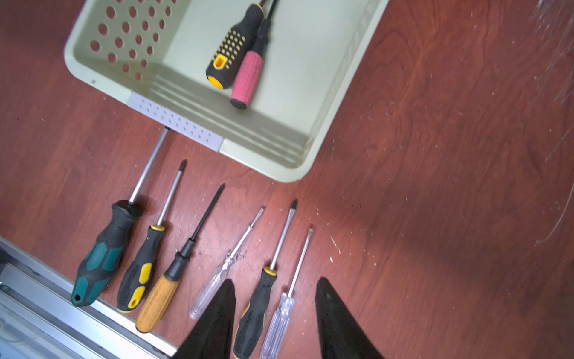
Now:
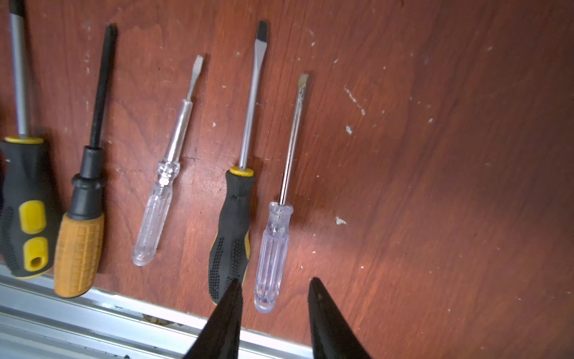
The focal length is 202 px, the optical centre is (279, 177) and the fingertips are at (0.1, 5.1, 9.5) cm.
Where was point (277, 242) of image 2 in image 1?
[282, 321]
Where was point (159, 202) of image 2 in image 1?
[219, 279]
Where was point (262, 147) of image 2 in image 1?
[283, 258]
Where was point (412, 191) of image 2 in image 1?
[365, 304]
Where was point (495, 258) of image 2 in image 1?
out of view
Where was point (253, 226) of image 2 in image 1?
[268, 306]
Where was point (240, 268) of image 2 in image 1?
[258, 334]
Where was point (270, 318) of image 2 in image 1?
out of view
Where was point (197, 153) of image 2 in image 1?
[246, 254]
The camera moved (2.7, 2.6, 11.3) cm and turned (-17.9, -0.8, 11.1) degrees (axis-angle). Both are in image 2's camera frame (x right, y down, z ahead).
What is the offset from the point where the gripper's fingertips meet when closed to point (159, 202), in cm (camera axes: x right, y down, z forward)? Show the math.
Same point in image 1: (219, 279)
Lens distortion: small
With the camera's turn undone = (219, 279) rotated by (17.9, 0.8, -11.1) degrees = (241, 217)
Parallax in x = 241 - 159 = 82 px
Pixels from centre = 241 - 279 = -38 px
Depth = (focal length * move right - pixels from centre * move ahead) / parallax = (202 * 2.7 - (-38) * 11.3) / 82 = (545.4 - (-429.4)) / 82 = 974.8 / 82 = 11.9 cm
Right of the camera = (x - centre x) * depth / focal length = (159 - 279) * 11.9 / 202 = -7.1 cm
Down from the camera = (y - centre y) * depth / focal length = (202 - 177) * 11.9 / 202 = 1.5 cm
Offset = (right, down, depth) - fingertips = (-7.1, 1.5, 11.9) - (0.1, 5.1, 9.5) = (-7.2, -3.6, 2.4) cm
Between the fingers? no
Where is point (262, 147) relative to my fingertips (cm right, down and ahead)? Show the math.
Same point in image 1: (283, 258)
Lens distortion: small, but non-square pixels can throw off triangulation
Estimated depth ≈ 12.4 cm
Right of the camera = (x - centre x) * depth / focal length = (262 - 279) * 12.4 / 202 = -1.0 cm
Down from the camera = (y - centre y) * depth / focal length = (147 - 177) * 12.4 / 202 = -1.8 cm
Offset = (right, down, depth) - fingertips = (-1.0, -1.8, 12.4) - (0.1, 5.1, 9.5) = (-1.1, -6.9, 2.9) cm
Between the fingers? no
